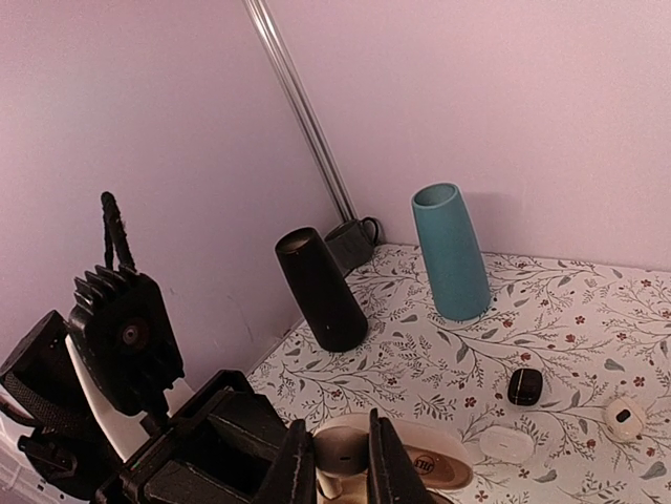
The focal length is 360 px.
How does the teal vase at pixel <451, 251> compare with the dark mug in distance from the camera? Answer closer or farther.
closer

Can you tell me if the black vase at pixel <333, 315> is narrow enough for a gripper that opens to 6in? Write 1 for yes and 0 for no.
1

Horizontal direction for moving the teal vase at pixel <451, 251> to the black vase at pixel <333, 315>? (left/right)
left

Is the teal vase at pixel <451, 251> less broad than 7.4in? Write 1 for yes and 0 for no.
1

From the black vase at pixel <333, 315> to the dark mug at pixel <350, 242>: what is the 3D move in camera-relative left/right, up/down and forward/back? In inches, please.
1.4 to the right, 4.9 up, 9.4 forward

